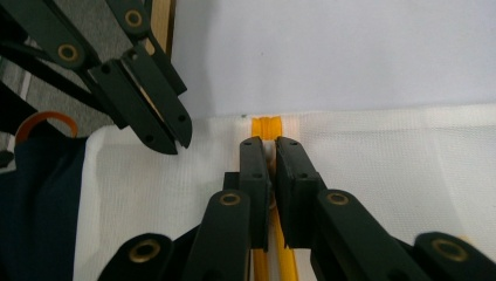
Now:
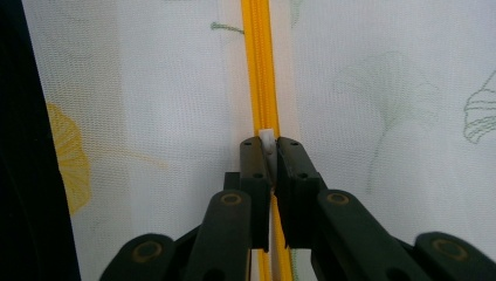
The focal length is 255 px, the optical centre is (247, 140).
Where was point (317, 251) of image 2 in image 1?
on the gripper
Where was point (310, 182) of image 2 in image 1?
on the gripper
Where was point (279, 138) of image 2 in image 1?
on the gripper
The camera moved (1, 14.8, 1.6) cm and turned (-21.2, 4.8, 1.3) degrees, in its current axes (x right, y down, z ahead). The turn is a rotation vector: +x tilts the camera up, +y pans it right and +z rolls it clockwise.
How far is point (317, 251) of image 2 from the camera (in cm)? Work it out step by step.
In image 1: it moves with the camera, so can't triangulate
Estimated depth ≈ 6.8 cm
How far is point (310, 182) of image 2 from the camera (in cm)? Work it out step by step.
In image 1: it moves with the camera, so can't triangulate
Estimated depth ≈ 7.1 cm
